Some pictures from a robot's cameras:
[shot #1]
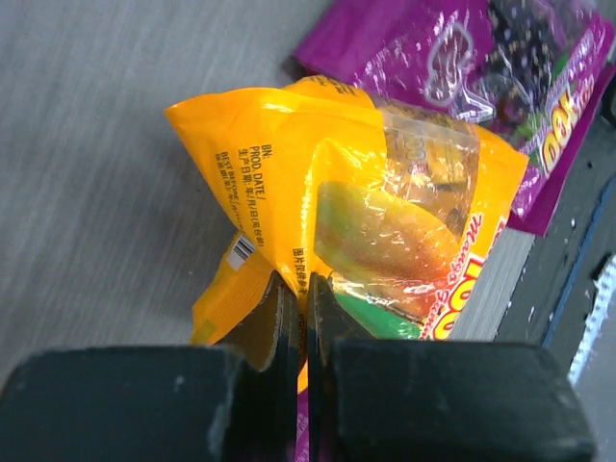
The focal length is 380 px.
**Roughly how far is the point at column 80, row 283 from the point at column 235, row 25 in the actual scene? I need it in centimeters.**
15.8

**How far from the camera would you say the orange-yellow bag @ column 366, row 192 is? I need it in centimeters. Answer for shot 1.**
12.8

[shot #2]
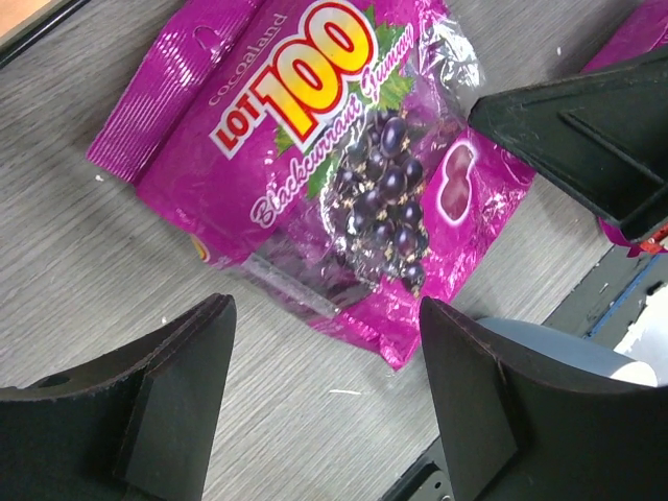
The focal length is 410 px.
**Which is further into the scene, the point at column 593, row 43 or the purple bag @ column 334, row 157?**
point at column 593, row 43

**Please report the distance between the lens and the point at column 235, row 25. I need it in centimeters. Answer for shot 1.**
20.2

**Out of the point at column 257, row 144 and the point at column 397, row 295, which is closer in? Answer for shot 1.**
point at column 257, row 144

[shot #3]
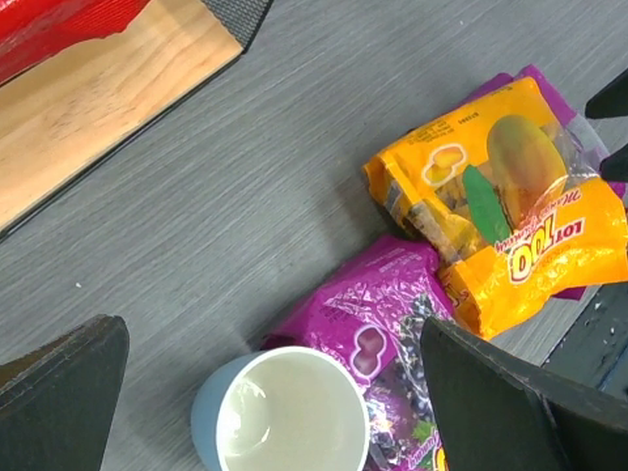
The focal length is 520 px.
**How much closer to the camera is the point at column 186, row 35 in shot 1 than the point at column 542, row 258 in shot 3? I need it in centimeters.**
16.0

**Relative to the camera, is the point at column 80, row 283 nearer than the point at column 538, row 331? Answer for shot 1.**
Yes

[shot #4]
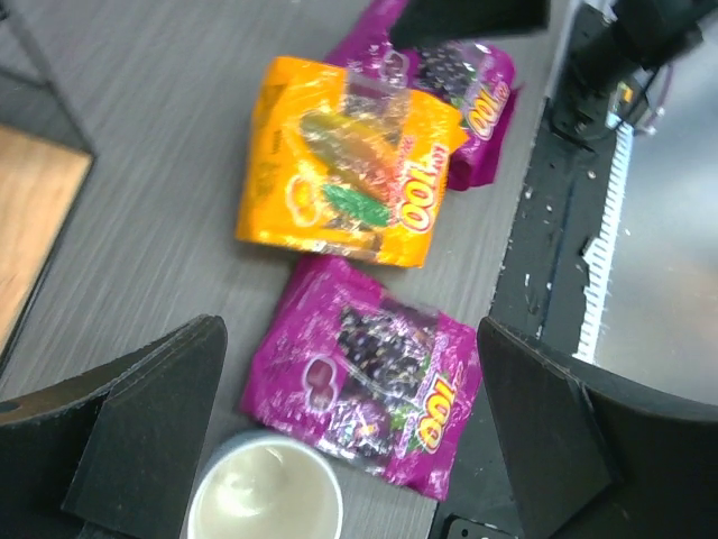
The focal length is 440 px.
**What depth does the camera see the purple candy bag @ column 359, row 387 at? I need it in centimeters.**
30.4

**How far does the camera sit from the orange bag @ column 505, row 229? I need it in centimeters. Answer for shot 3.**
34.8

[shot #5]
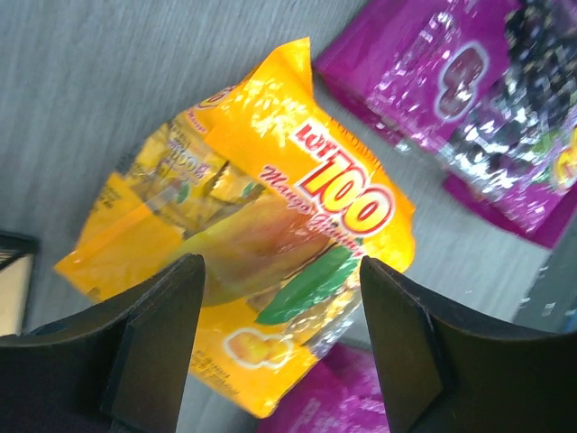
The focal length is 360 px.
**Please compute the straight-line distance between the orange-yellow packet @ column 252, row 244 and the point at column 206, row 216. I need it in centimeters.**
2.6

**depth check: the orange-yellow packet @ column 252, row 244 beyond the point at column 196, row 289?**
Yes

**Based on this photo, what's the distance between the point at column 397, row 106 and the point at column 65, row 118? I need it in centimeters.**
18.3

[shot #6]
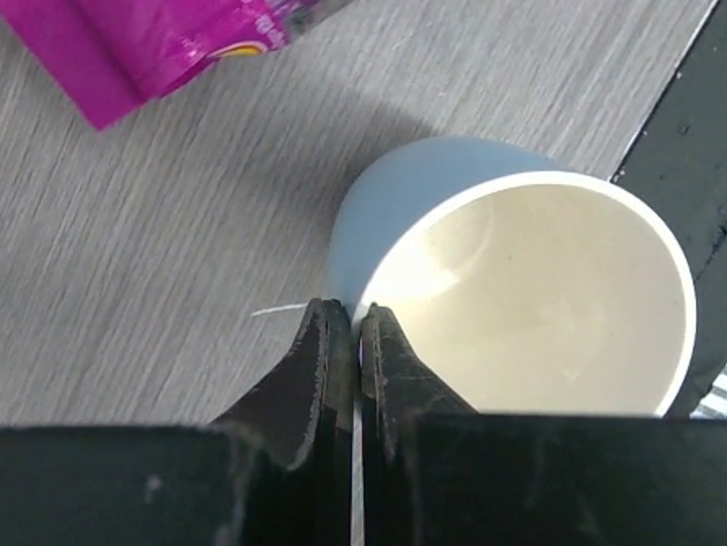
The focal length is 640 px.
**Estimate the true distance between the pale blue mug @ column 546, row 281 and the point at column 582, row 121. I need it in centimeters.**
9.4

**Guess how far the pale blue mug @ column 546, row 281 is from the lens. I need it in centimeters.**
19.6

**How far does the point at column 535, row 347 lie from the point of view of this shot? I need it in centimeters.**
19.4

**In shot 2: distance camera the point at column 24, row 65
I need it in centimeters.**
15.6

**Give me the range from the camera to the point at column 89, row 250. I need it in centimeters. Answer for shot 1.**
19.2

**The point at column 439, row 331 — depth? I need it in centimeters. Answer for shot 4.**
33.1

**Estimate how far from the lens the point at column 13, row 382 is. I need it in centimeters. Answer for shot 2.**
17.8

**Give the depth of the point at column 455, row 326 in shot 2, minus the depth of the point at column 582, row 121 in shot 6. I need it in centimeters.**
-14.8

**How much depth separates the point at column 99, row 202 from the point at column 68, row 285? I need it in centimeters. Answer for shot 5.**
4.9

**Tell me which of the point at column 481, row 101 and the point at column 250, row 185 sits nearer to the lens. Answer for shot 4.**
point at column 250, row 185

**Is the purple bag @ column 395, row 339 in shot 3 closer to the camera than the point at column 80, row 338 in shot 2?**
No

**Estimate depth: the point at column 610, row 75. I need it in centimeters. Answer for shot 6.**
25.2

